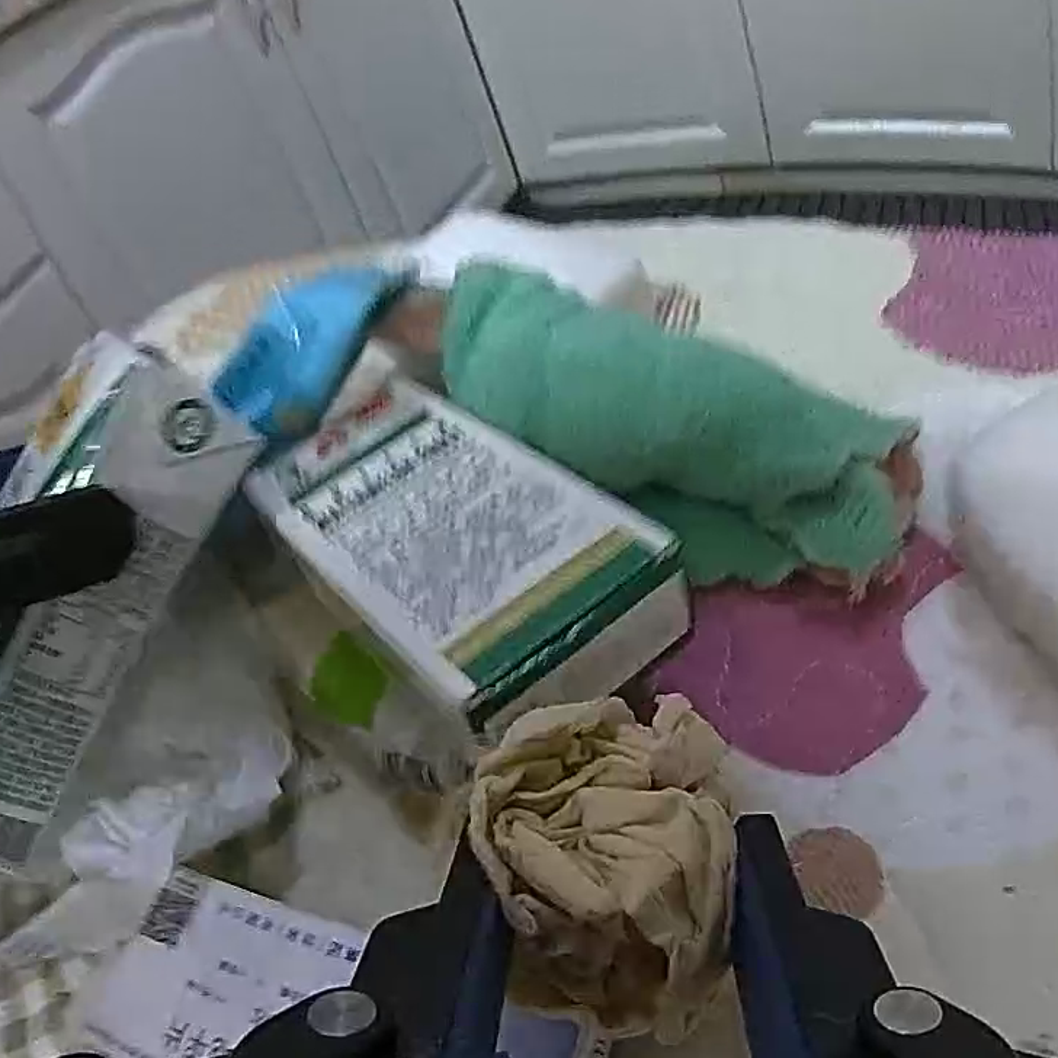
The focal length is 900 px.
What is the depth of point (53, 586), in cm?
13.8
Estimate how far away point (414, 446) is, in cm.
19.2
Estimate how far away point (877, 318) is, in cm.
25.3
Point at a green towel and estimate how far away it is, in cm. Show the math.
Pixel: (759, 467)
Opposite edges: (443, 364), (902, 537)
Size in the image = √((902 − 443)² + (537 − 364)²) = 491 px
Physical size ≈ 11.1 cm
Depth = focal length × physical size / size in the image = 900 × 11.1 / 491 = 20.3 cm
